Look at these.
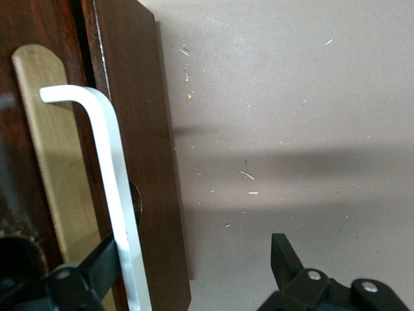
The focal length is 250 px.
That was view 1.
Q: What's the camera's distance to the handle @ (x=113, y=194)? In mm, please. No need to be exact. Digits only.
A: 128
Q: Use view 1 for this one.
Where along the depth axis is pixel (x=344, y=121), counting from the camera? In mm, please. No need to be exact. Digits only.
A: 244
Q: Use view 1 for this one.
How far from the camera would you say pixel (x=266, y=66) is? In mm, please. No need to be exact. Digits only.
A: 246
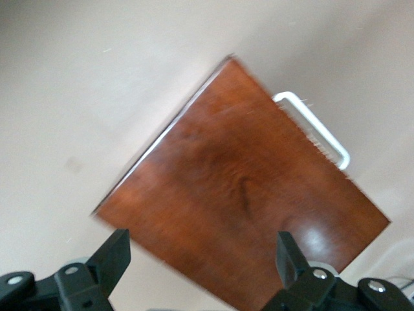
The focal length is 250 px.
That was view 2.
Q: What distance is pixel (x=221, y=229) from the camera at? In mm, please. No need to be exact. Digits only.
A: 336
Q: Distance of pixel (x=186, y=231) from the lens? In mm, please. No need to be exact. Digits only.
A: 330
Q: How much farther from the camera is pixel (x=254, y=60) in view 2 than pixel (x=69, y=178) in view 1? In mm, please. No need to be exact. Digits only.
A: 356
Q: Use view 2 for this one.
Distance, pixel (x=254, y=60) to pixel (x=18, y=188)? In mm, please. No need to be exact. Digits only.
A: 530
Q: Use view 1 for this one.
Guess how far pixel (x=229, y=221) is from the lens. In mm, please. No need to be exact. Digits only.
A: 289
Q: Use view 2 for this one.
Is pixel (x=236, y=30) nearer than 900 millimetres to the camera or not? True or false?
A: True
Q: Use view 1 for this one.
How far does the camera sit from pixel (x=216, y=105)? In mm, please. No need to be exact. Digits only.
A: 263
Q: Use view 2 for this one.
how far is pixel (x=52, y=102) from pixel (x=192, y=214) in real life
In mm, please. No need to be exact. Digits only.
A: 353
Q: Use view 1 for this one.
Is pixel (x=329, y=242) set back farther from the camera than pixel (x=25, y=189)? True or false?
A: True
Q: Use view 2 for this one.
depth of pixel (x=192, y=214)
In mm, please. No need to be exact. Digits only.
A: 325
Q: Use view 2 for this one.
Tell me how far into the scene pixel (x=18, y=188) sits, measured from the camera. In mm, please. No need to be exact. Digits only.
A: 492
